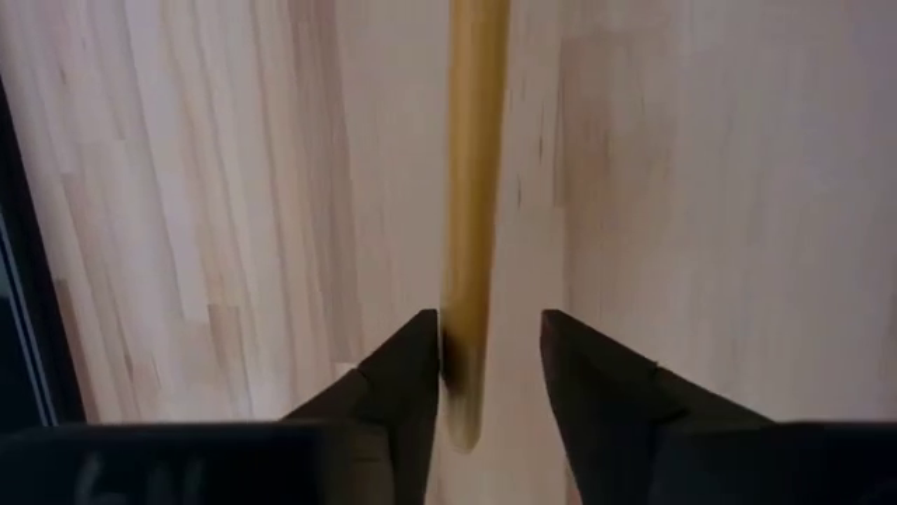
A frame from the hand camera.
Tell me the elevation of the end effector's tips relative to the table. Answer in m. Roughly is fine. about 0.12 metres
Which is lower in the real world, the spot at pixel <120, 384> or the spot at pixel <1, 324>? the spot at pixel <120, 384>
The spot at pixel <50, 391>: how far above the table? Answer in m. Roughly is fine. about 0.02 metres
